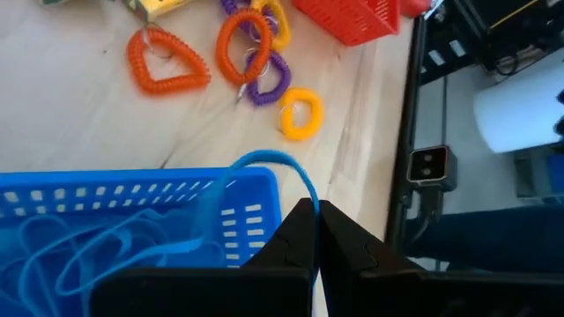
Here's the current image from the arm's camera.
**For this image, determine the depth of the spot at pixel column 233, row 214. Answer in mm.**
about 190 millimeters

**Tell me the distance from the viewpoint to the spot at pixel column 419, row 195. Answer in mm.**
about 351 millimeters

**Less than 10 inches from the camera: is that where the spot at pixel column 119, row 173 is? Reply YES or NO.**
YES

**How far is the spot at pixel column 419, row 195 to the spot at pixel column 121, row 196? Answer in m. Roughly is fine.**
about 0.33 meters

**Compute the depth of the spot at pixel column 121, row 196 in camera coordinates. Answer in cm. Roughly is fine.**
about 14 centimeters

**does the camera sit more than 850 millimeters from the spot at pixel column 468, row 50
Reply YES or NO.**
NO

